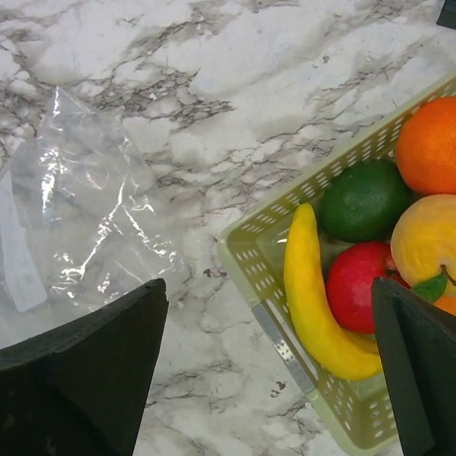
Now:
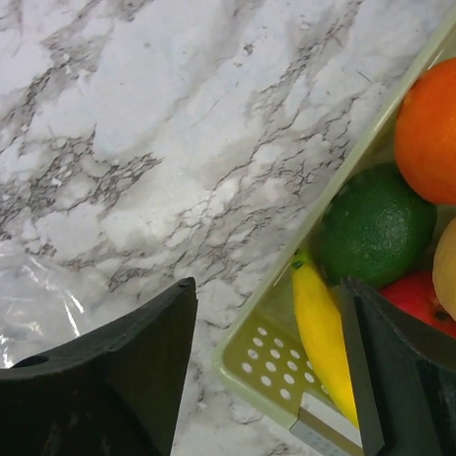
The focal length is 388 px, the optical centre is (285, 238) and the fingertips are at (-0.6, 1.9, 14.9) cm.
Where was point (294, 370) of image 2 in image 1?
[268, 284]
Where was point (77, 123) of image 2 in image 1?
[187, 63]
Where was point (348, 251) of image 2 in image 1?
[342, 200]
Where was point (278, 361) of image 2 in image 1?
[260, 272]
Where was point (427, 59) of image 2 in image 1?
[434, 91]
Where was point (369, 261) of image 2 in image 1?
[353, 212]
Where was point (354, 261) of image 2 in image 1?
[343, 209]
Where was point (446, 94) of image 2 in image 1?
[437, 112]
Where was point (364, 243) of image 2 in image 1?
[355, 198]
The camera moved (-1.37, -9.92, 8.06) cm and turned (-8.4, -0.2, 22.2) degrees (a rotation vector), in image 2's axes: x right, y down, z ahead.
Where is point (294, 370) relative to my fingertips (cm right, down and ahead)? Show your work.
Same point in image 1: (268, 284)
Lens distortion: small
With the camera's turn undone = (268, 284) rotated by (8.4, 0.2, -22.2) degrees = (277, 231)
Disparity in y = 231 - 370 = -139 px
Pixels from centre = 231 - 238 = -7 px
Depth = (focal length * move down - pixels from centre * move ahead) / disparity = (388 * (-9.92) - (-7) * 8.06) / (-139) = (-3848.96 - (-56.42)) / (-139) = -3792.54 / (-139) = 27.3 cm
Right of the camera = (x - centre x) * depth / focal length = (294 - 285) * 27.3 / 388 = 0.6 cm
Down from the camera = (y - centre y) * depth / focal length = (370 - 238) * 27.3 / 388 = 9.3 cm
From the fingertips = (right, down, depth) - fingertips = (0.6, 9.3, 27.3) - (-0.6, 1.9, 14.9) = (1.2, 7.4, 12.4) cm
Is that point where the fingertips would close? no
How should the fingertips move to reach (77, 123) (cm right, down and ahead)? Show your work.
Same point in image 1: (187, 63)
Lens distortion: small
With the camera's turn undone = (187, 63) rotated by (8.4, 0.2, -22.2) degrees = (107, 46)
Disparity in y = 46 - 123 = -77 px
Pixels from centre = 46 - 238 = -192 px
Depth = (focal length * move down - pixels from centre * move ahead) / disparity = (388 * (-9.92) - (-192) * 8.06) / (-77) = (-3848.96 - (-1547.52)) / (-77) = -2301.44 / (-77) = 29.9 cm
Right of the camera ≈ -16.2 cm
Down from the camera ≈ -9.0 cm
From the fingertips = (right, down, depth) - fingertips = (-16.2, -9.0, 29.9) - (-0.6, 1.9, 14.9) = (-15.6, -10.9, 15.0) cm
Is that point where the fingertips would close? no
